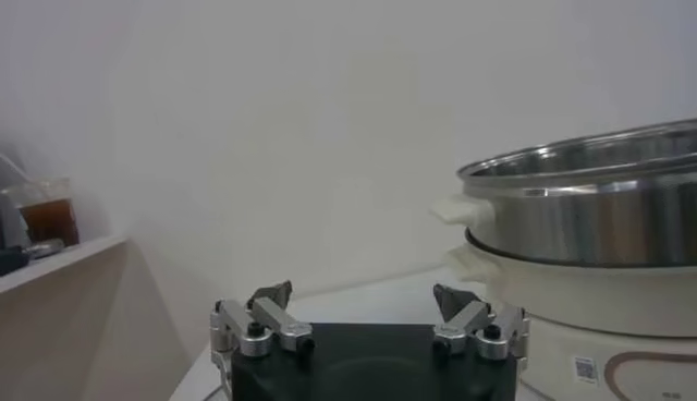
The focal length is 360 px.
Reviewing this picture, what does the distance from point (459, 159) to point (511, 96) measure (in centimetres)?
15.3

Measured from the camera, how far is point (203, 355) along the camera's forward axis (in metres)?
0.595

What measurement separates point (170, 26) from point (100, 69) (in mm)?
156

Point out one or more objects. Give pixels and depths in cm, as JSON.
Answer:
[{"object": "steamer", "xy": [588, 219], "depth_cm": 26.7}]

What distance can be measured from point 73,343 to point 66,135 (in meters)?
0.442

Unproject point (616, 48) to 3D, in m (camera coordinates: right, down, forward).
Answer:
(0.502, -0.289, 0.667)

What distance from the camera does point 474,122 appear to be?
2.265 feet

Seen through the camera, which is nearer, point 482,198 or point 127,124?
point 482,198

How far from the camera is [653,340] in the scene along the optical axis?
0.261 m

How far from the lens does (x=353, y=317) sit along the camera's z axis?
0.596m

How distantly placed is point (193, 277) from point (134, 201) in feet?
0.628

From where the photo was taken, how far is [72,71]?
66.8 cm

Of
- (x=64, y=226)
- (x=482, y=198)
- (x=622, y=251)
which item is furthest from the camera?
(x=64, y=226)

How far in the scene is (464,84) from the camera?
67.9cm

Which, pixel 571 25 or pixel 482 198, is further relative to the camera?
pixel 571 25

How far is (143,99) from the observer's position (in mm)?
678

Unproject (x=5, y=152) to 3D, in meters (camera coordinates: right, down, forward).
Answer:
(-0.667, -0.097, 0.688)

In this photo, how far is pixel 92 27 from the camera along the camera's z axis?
2.154 feet
